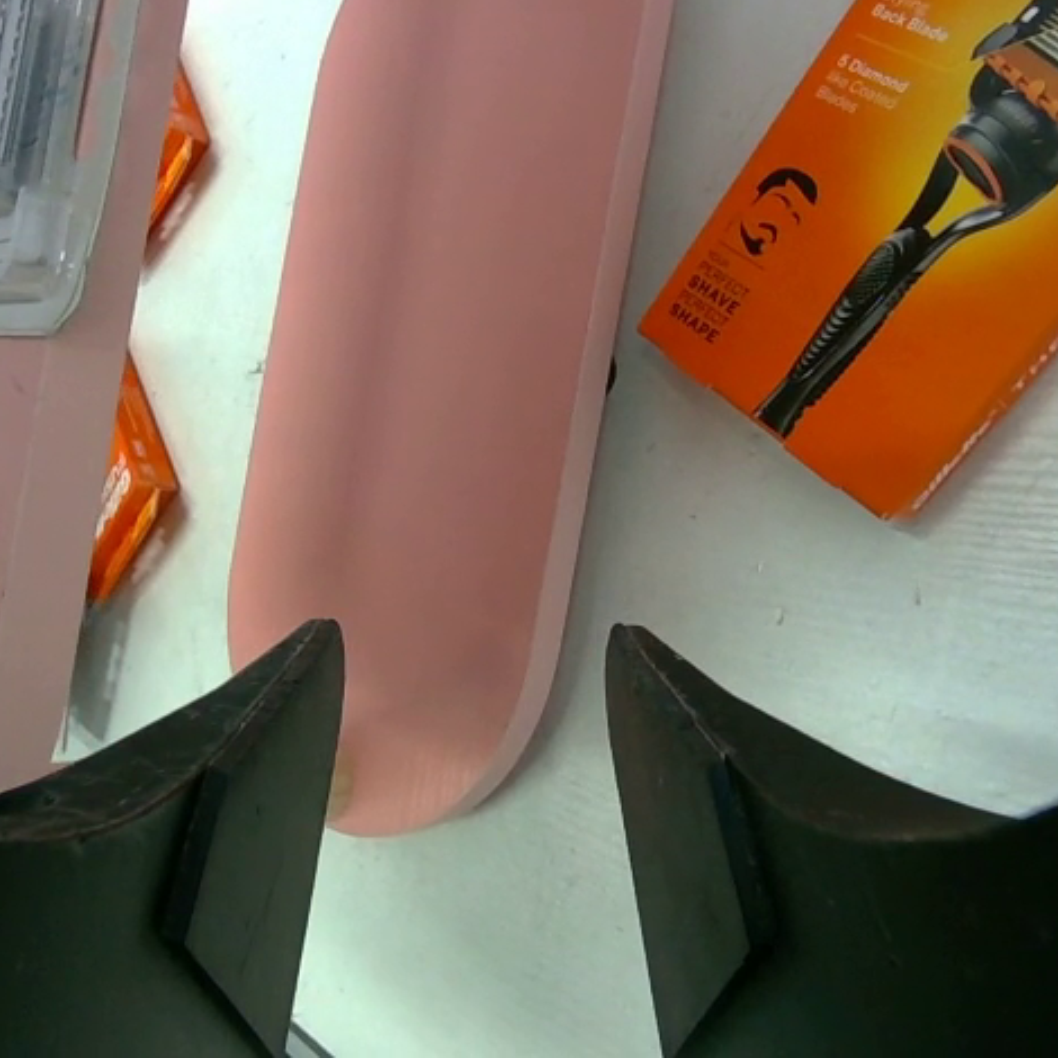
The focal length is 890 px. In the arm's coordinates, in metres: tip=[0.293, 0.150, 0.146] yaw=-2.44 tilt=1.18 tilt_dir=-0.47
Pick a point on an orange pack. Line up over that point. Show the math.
Orange pack: at (982, 151)
Going straight down, the gripper lands at: (806, 637)
Offset right in the picture ≈ 0.060 m
Offset up in the picture ≈ 0.116 m
Picture right, in the arm's axes = (cos(yaw), sin(yaw)) = (cos(-2.44), sin(-2.44)) = (-0.764, -0.645)
Picture up, in the arm's axes = (-sin(yaw), cos(yaw)) = (0.645, -0.764)
Move = offset right × picture right + offset up × picture up = 0.060 × (-0.764, -0.645) + 0.116 × (0.645, -0.764) = (0.029, -0.127) m
Target = tip + move = (0.293, 0.150) + (0.029, -0.127) = (0.322, 0.023) m
Length of the move = √(0.029² + (-0.127)²) = 0.130 m
Lined up before moving (within 0.02 m)? 0.130 ≥ 0.02, so no
